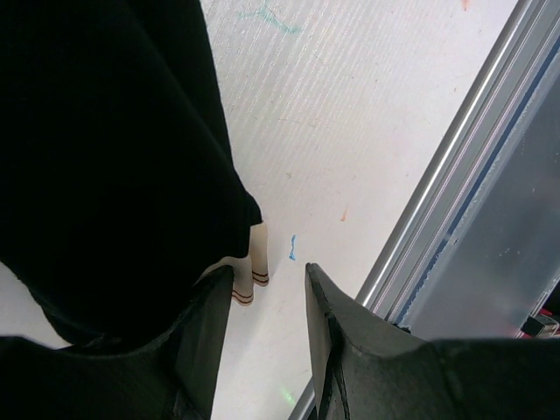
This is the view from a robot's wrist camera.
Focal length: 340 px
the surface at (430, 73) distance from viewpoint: 185 mm.
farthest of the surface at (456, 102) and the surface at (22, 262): The surface at (456, 102).
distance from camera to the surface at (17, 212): 89 mm.
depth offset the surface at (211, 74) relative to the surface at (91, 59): 25 mm.
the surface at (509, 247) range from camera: 372 mm.
